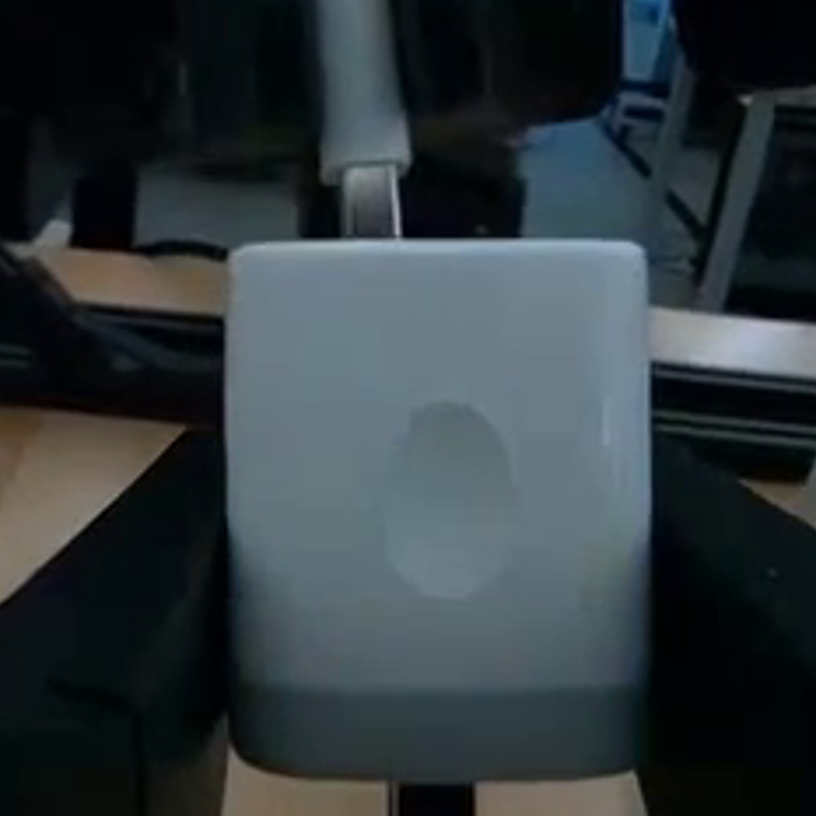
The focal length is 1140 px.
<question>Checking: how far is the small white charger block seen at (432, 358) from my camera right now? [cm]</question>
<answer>8.8</answer>
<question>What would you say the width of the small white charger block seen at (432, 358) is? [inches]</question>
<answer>1.3</answer>
